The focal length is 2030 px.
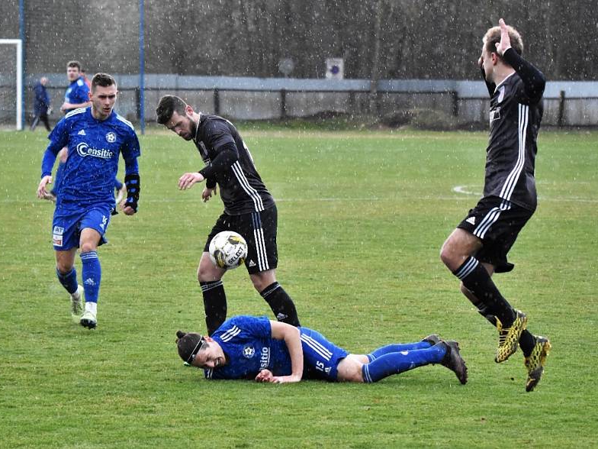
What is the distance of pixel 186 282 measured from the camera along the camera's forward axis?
848 inches

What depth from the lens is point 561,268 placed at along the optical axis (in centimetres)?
2363

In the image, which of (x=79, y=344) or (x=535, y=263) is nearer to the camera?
(x=79, y=344)

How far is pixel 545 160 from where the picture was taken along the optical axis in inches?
2236

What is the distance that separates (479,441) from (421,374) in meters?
3.29

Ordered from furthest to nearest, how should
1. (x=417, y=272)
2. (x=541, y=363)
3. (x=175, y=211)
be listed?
(x=175, y=211) > (x=417, y=272) > (x=541, y=363)

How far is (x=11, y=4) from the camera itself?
260 feet

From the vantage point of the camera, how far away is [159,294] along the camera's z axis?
2005 cm

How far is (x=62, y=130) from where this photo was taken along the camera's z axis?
17.3 metres

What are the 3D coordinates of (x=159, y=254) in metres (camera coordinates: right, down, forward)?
(-1.74, 0.38, 25.37)

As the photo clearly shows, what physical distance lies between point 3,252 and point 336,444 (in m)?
15.3

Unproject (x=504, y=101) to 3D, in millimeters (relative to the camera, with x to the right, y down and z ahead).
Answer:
(1323, -793, 13079)

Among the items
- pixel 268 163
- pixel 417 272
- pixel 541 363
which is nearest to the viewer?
pixel 541 363

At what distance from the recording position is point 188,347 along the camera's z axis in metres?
12.7

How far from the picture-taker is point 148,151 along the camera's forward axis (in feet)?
198

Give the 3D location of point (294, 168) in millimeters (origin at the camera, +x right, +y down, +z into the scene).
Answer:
(-126, -1420, 51500)

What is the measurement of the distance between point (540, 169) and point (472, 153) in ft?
39.1

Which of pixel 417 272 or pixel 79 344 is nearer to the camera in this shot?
pixel 79 344

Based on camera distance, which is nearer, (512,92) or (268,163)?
(512,92)

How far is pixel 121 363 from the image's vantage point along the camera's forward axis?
1424cm

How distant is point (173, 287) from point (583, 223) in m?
12.5

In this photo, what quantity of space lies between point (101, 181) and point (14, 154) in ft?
126

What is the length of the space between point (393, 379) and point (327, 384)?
23.1 inches
